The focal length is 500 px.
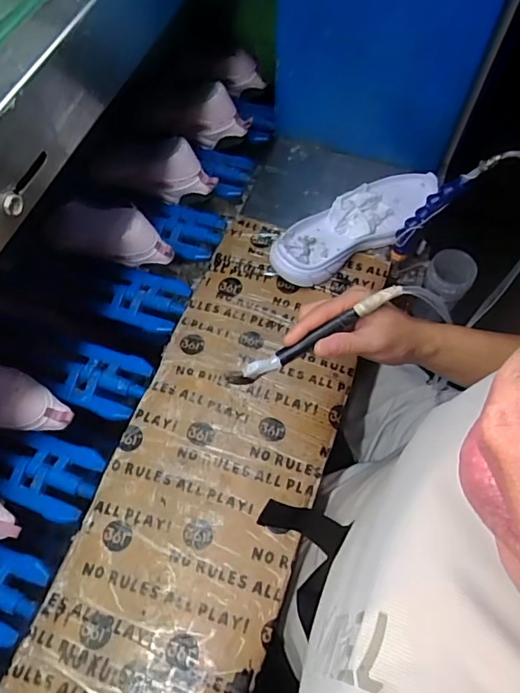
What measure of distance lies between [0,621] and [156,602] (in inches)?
7.23

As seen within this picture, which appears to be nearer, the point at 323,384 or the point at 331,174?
the point at 323,384

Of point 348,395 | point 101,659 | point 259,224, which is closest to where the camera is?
point 101,659

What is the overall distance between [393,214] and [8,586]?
0.711 m

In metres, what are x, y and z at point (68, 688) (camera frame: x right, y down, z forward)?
(-0.190, 0.340, 0.492)

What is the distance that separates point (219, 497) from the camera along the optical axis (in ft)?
1.904

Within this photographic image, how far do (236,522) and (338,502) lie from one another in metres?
0.120

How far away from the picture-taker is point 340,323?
0.463 meters

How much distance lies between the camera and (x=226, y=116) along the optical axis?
0.836 m

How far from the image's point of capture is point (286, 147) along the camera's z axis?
2.865ft

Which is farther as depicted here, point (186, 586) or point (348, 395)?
point (348, 395)

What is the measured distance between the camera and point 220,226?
815 millimetres

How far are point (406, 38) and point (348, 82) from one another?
0.328 feet

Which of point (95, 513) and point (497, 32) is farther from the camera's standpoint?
point (497, 32)

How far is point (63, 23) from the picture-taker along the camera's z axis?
37.6cm

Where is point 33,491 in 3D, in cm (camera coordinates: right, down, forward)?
(-28.0, 17.8, 61.2)

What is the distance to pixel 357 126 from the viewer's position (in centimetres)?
84.0

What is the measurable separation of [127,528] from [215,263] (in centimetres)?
38.3

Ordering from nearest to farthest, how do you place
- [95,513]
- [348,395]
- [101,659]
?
[101,659]
[95,513]
[348,395]

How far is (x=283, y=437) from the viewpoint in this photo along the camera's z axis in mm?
612

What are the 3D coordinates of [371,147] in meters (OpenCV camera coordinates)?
(0.196, -0.351, 0.876)

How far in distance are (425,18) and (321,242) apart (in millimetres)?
322

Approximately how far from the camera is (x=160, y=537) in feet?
1.835
